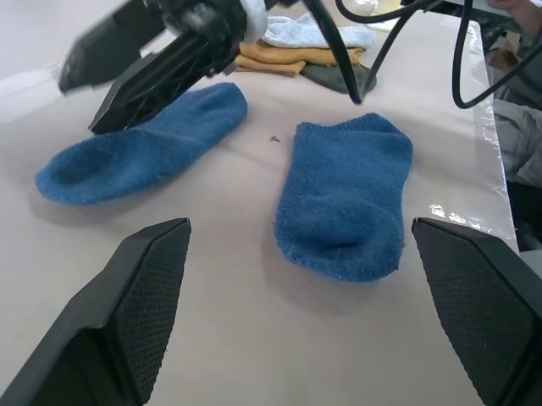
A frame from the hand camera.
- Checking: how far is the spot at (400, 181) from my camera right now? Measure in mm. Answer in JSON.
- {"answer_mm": 236}
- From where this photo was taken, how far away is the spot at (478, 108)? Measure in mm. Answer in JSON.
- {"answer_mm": 350}
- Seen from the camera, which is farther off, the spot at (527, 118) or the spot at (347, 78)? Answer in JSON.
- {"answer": "spot at (527, 118)"}
